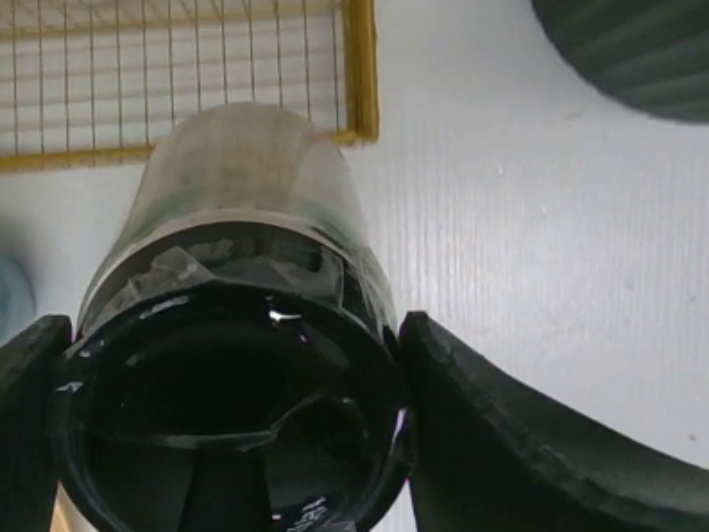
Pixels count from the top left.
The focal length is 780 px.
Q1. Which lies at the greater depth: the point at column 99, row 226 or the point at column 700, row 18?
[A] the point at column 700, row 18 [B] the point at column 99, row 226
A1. B

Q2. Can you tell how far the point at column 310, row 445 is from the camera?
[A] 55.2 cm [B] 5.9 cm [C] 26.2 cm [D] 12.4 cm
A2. D

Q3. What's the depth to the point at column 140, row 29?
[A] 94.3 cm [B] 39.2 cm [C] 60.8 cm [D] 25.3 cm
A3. B

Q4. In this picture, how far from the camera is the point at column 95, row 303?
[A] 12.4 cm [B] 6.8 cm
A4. A

